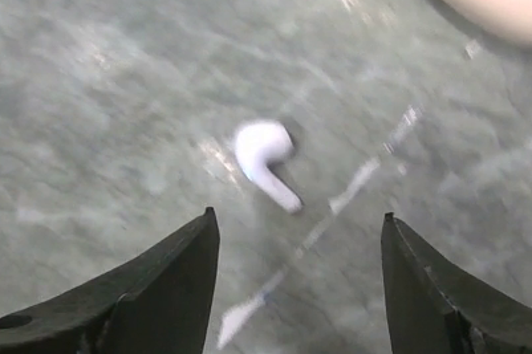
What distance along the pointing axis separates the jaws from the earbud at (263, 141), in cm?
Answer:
roughly 3.6 cm
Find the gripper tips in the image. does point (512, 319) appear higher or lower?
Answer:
lower
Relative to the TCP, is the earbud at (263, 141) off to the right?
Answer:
no
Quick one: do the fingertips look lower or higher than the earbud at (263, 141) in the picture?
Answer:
lower
